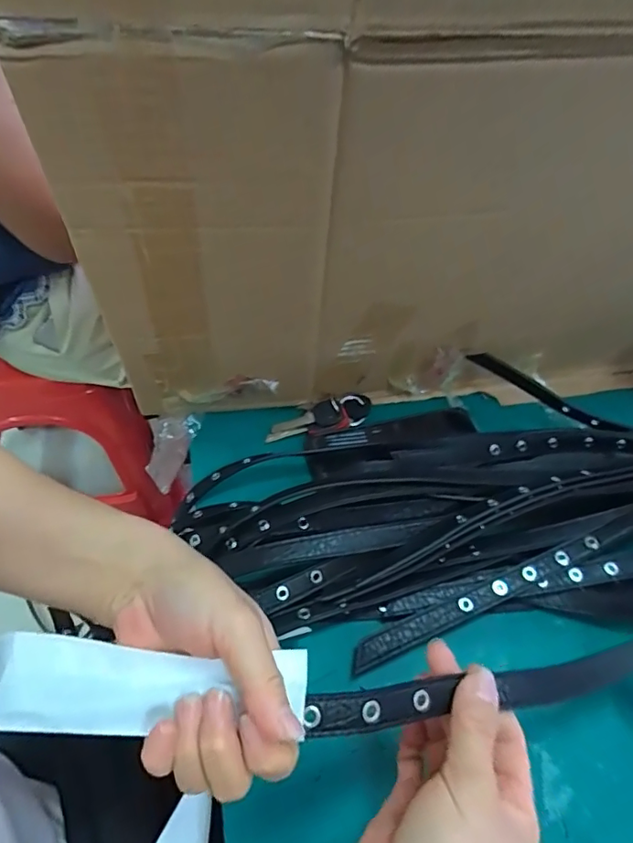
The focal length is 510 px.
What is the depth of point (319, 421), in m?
0.484
